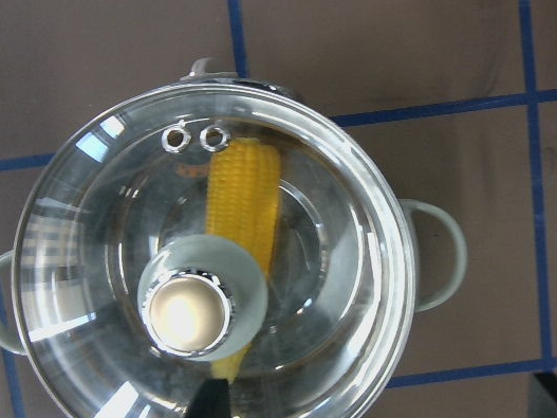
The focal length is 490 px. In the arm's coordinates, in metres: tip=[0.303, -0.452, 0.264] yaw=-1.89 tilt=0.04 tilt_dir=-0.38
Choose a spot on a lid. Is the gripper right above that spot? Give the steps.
Lid: pixel (109, 273)
Spot straight below the gripper: (354, 268)
Gap right in the picture ≈ -0.167 m
Gap up in the picture ≈ 0.007 m
Picture right, in the arm's axes = (cos(yaw), sin(yaw)) = (cos(-1.89), sin(-1.89)) = (-0.314, -0.949)
Picture up, in the arm's axes = (-sin(yaw), cos(yaw)) = (0.949, -0.314)
Move = gap right × picture right + gap up × picture up = -0.167 × (-0.314, -0.949) + 0.007 × (0.949, -0.314) = (0.059, 0.156) m
Goal = tip + move = (0.303, -0.452) + (0.059, 0.156) = (0.362, -0.296) m
Distance to move = √(0.059² + 0.156²) = 0.167 m
Lined up (within 0.02 m)? 0.167 ≥ 0.02, so no
